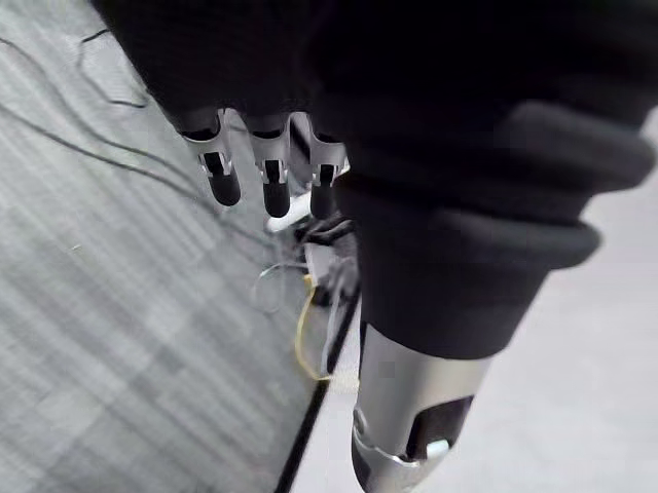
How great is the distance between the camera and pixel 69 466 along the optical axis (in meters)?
0.50

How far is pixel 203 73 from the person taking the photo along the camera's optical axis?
0.07 m

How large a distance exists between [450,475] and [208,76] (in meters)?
0.71

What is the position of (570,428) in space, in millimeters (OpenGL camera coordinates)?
(395, -297, -524)

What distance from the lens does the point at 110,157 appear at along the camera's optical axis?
68.8cm

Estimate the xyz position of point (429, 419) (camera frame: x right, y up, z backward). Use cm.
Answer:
(2.2, -4.0, -7.5)

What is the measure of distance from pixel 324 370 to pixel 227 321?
0.38 metres

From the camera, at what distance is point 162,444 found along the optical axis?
2.020 feet

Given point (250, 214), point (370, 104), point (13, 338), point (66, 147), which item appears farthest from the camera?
point (250, 214)

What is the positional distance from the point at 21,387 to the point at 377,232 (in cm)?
69.8

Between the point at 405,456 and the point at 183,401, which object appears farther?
the point at 183,401

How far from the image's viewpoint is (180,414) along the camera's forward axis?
2.152 ft

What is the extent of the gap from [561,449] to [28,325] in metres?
0.91

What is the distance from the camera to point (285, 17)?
2.21 inches

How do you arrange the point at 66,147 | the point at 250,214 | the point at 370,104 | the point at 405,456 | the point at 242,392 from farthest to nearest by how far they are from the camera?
the point at 250,214 → the point at 242,392 → the point at 66,147 → the point at 405,456 → the point at 370,104

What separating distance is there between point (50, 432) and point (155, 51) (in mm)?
691

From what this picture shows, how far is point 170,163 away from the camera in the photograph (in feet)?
2.61

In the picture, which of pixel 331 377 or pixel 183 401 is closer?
pixel 183 401

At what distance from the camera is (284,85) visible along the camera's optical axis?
0.238 feet

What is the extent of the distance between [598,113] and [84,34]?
3.377ft

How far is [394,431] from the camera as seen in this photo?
8.0 centimetres

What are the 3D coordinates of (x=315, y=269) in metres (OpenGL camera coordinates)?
(-0.079, -0.053, -1.088)
